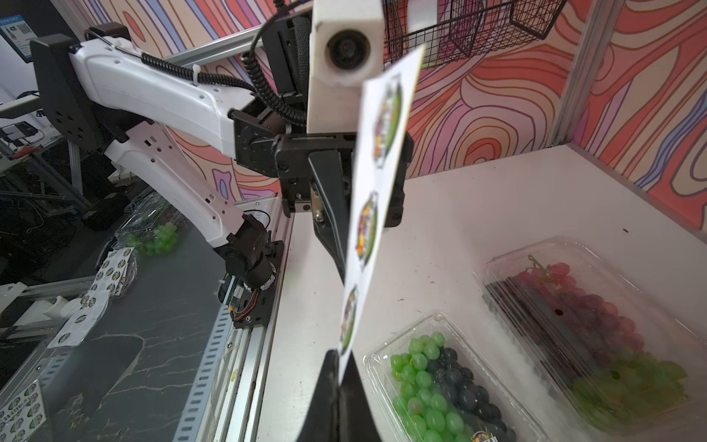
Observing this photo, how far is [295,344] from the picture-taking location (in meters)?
0.427

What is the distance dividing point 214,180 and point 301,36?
657 mm

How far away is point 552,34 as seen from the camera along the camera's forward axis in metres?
0.533

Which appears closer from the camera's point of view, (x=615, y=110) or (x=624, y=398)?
(x=624, y=398)

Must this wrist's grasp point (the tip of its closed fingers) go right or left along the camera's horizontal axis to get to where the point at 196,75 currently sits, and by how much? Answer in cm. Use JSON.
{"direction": "left", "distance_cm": 15.4}

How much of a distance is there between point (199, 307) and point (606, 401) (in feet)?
2.096

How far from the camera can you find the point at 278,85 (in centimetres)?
23.5

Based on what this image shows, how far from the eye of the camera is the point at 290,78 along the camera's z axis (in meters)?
0.227

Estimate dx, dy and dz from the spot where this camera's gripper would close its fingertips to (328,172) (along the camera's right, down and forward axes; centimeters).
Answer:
(-0.9, -7.9, 6.1)

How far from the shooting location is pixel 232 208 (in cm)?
43.4

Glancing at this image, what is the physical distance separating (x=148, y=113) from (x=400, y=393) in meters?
0.434

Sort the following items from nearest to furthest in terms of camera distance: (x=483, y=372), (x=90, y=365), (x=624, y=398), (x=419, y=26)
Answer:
(x=624, y=398) → (x=483, y=372) → (x=419, y=26) → (x=90, y=365)

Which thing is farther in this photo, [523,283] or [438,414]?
[523,283]

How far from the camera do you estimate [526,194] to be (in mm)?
542

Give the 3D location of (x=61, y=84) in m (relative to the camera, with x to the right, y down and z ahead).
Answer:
(-0.292, -0.133, 0.258)

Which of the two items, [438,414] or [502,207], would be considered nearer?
[438,414]

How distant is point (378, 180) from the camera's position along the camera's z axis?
2.66 inches

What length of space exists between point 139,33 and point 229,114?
1.566ft

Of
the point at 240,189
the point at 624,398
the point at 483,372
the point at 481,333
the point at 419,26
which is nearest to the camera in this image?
the point at 624,398

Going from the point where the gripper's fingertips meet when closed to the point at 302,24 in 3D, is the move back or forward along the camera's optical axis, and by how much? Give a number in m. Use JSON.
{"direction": "forward", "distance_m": 0.096}

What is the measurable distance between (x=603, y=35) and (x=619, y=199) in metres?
0.318

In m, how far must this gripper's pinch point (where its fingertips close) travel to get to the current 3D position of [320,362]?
0.344

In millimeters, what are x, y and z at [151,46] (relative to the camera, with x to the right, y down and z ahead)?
(-409, -348, 531)

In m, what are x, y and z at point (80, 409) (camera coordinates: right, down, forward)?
(-0.455, 0.308, 0.431)

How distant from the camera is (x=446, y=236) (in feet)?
1.677

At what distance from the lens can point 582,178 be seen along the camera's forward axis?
0.537 m

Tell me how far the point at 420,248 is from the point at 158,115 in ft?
1.514
